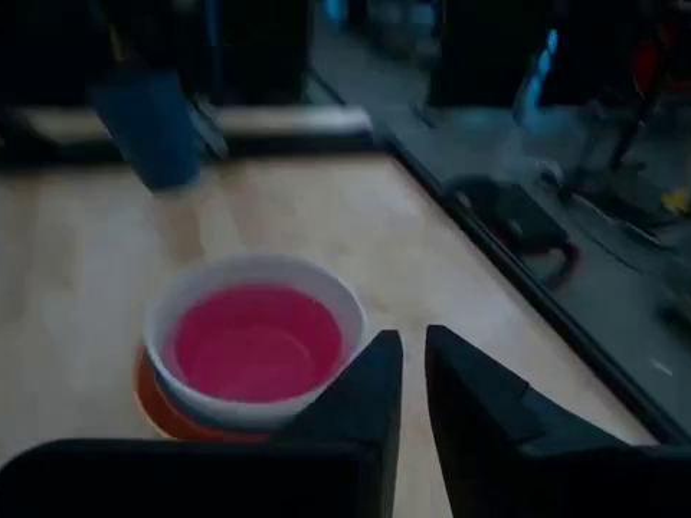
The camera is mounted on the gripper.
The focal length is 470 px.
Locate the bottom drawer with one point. I'd need a view that shows the bottom drawer, and this one doesn't.
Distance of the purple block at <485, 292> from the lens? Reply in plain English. I don't see the purple block anywhere in the frame.
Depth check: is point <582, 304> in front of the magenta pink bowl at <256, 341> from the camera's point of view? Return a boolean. False
